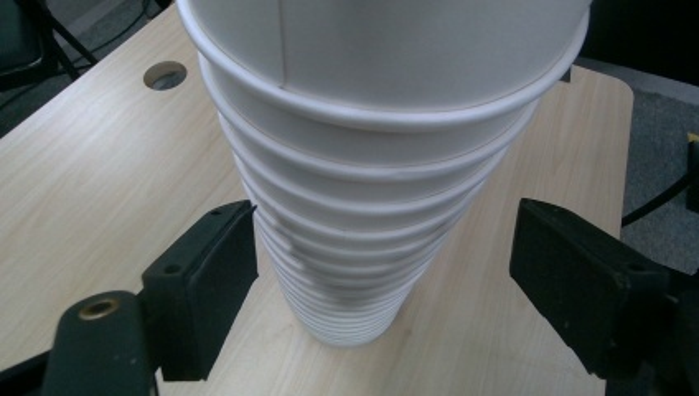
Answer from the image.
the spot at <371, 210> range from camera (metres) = 0.078
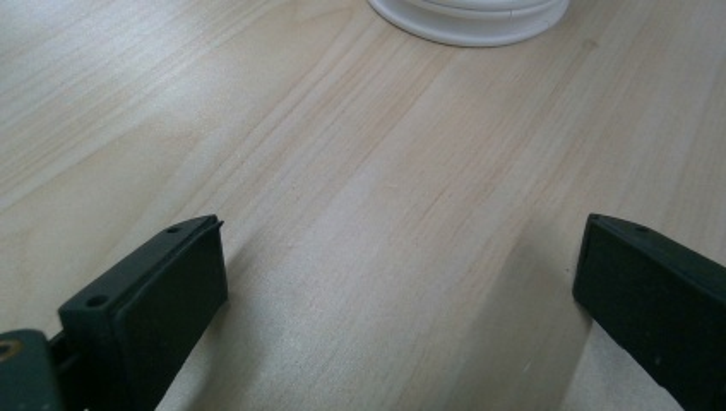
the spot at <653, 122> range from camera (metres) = 0.121
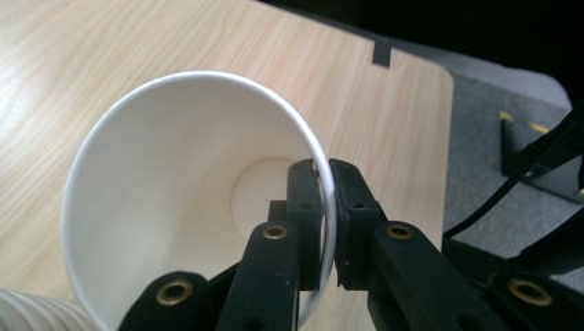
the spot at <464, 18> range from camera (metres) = 1.047
